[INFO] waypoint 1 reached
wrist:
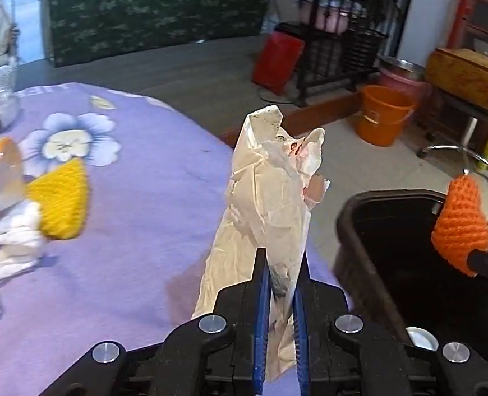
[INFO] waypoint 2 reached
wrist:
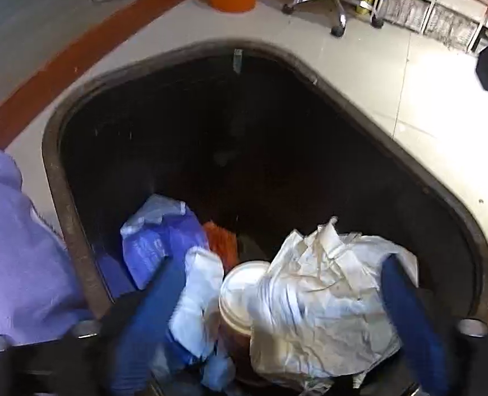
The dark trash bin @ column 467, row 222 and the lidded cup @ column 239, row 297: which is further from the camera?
lidded cup
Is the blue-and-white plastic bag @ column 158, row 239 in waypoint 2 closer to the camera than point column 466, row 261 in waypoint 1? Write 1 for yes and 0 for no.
0
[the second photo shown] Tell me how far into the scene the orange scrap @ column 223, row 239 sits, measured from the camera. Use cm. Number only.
46.6
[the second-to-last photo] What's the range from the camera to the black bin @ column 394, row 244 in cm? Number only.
49.7
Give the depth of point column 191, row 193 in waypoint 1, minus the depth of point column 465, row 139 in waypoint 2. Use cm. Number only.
-76.7
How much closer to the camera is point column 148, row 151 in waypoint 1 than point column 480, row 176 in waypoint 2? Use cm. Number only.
60.6
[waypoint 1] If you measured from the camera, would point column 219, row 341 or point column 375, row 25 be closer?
point column 219, row 341
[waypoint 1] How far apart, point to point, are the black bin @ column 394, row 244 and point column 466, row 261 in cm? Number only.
26.5
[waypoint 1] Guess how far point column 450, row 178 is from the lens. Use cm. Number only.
160.8
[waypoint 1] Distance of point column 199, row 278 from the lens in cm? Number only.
26.3
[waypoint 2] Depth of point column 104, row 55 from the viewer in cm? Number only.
130.3
